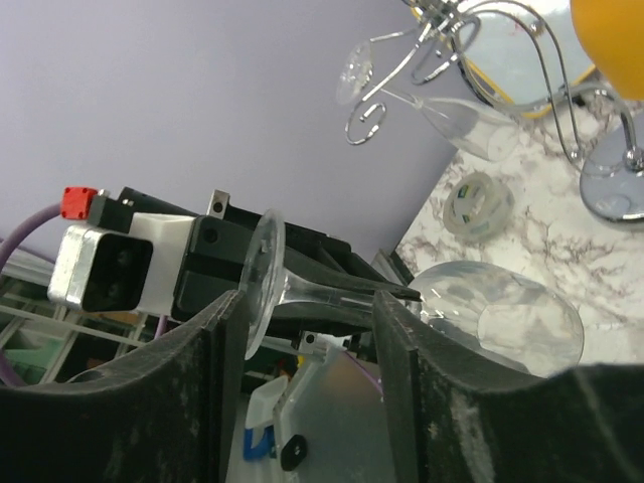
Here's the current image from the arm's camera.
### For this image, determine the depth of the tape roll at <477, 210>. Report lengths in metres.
0.618

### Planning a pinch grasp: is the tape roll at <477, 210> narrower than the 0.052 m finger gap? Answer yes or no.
no

